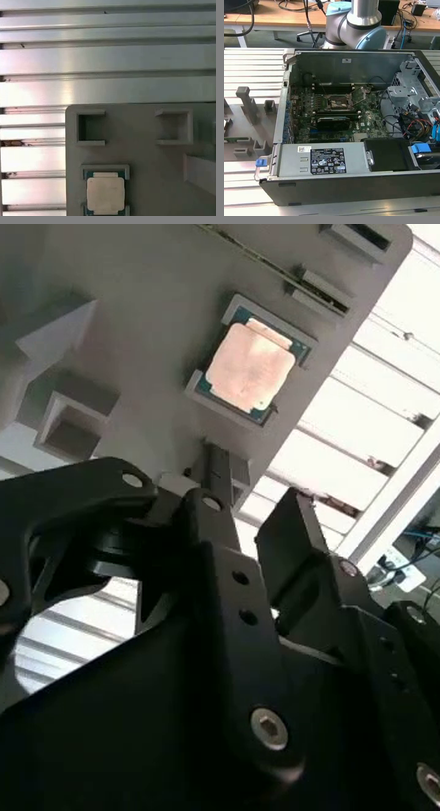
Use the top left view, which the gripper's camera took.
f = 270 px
1. Could you estimate how far the cpu @ (106,193) is from the camera? I need it in inches. Digits only.
11.7
2. What's the range from the camera to the spot at pixel (132,197)? I need it in inches. Digits only.
12.3
3. How long would a straight line from the spot at pixel (86,5) to the cpu @ (106,193) be? I need it in inches. Digits only.
8.9
4. Camera-to-spot at pixel (33,41) range? I need it in inches. Digits only.
13.1
